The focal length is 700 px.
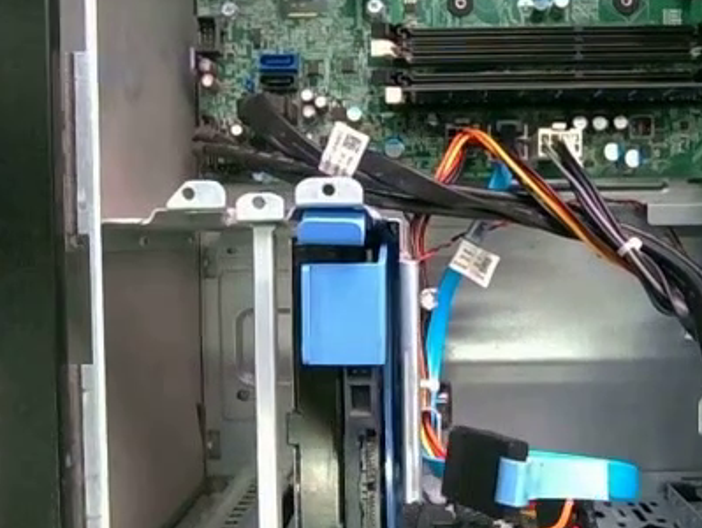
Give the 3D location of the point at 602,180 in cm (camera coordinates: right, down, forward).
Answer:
(11.6, -3.8, 31.2)

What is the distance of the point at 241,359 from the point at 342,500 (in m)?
0.16

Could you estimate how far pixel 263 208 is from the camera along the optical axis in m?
0.18

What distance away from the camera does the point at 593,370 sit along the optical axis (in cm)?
32.8

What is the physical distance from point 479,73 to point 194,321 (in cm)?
17.1

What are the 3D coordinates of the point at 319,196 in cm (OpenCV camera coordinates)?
(-0.8, -1.7, 17.7)

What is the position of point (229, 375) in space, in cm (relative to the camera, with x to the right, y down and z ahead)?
(-5.8, 5.3, 33.9)

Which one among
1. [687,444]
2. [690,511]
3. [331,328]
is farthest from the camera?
[687,444]

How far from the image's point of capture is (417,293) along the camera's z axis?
0.19 m

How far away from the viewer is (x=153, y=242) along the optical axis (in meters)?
0.28

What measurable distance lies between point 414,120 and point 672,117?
0.12 meters

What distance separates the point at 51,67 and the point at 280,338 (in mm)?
86

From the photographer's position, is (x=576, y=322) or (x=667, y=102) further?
(x=576, y=322)

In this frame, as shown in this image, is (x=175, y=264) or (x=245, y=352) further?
(x=245, y=352)

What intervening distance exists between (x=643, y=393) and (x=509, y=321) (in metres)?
0.07

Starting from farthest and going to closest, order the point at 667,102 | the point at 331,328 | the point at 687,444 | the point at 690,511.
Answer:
the point at 687,444 > the point at 667,102 > the point at 690,511 > the point at 331,328

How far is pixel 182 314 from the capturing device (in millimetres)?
310

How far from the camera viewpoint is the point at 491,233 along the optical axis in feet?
1.08

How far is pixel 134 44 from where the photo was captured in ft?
0.81

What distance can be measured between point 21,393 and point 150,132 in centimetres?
12.0

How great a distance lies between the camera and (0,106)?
0.548ft

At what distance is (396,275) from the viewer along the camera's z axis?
0.19 metres
